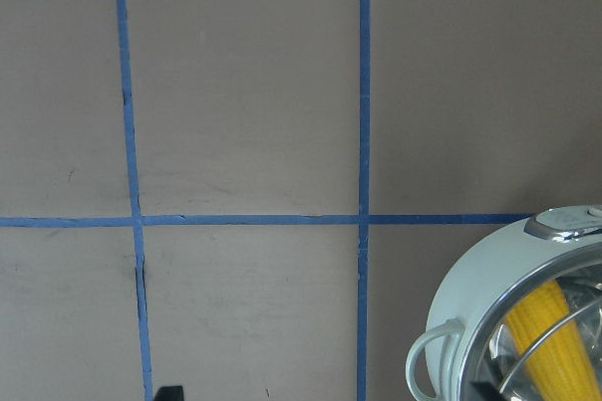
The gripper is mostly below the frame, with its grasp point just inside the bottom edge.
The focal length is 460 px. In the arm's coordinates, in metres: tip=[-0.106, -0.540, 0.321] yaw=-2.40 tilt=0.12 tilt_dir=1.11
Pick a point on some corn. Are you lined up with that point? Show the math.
Corn: at (558, 367)
Where the gripper would land: (333, 239)
Error right in the picture ≈ 0.185 m
Error up in the picture ≈ -0.088 m
Picture right, in the arm's axes = (cos(yaw), sin(yaw)) = (cos(-2.40), sin(-2.40)) = (-0.737, -0.675)
Picture up, in the arm's axes = (-sin(yaw), cos(yaw)) = (0.675, -0.737)
Move = error right * picture right + error up * picture up = 0.185 * (-0.737, -0.675) + (-0.088) * (0.675, -0.737) = (-0.196, -0.060) m
Goal = tip + move = (-0.106, -0.540) + (-0.196, -0.060) = (-0.302, -0.600) m
Length of the move = sqrt((-0.196)^2 + (-0.060)^2) = 0.205 m
Lined up (within 0.02 m)? 0.205 >= 0.02, so no
